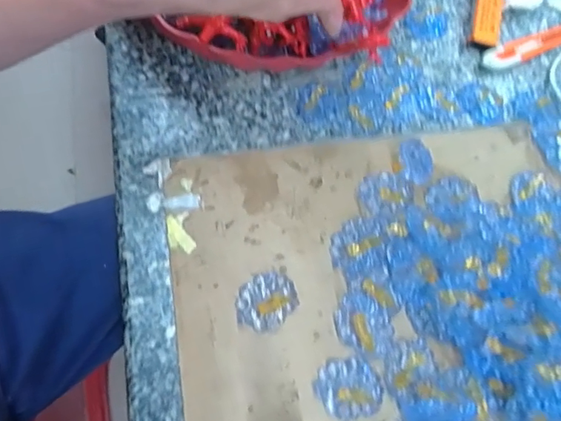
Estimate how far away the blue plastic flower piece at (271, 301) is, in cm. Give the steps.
Opposite edges: (235, 302), (299, 302)
True span: about 3.9 cm
Span in the image = 299 - 235 = 64 px
Focal length: about 480 px
Depth = focal length * true span / span in the image = 480 * 3.9 / 64 = 29.2 cm
